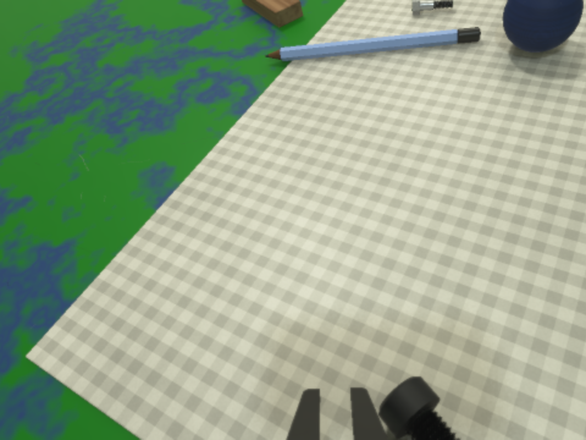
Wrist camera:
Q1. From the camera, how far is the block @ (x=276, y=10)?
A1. Somewhere near 317 millimetres.

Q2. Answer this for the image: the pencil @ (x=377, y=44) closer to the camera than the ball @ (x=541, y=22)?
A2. No

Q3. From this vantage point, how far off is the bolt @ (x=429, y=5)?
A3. Around 289 millimetres.

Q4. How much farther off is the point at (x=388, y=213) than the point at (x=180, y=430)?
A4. 38 millimetres.

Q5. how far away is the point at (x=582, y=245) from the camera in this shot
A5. Close to 169 millimetres.

